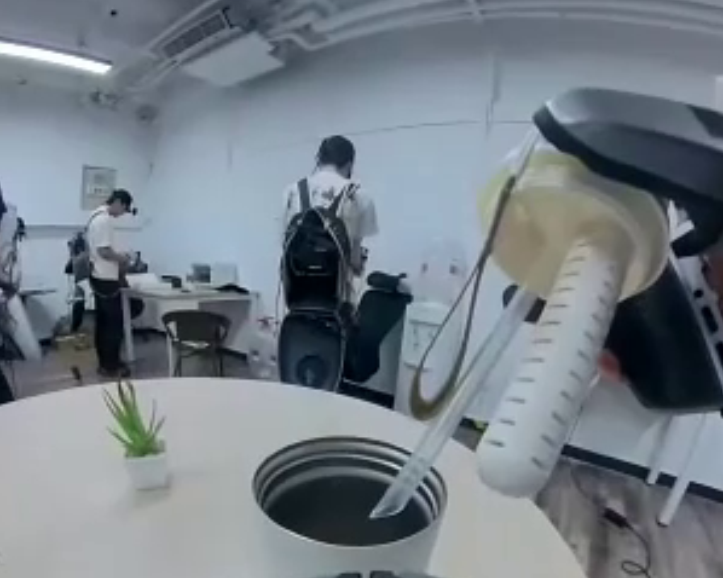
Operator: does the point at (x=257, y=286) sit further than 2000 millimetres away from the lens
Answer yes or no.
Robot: Yes.
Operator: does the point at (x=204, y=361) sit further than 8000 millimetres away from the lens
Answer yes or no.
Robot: No.
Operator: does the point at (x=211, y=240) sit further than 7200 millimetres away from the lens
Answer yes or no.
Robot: No.
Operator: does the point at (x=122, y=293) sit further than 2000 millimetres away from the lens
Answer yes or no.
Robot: Yes.
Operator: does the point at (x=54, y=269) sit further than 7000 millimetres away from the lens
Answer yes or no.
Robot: No.
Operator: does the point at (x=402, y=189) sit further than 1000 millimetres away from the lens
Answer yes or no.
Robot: Yes.
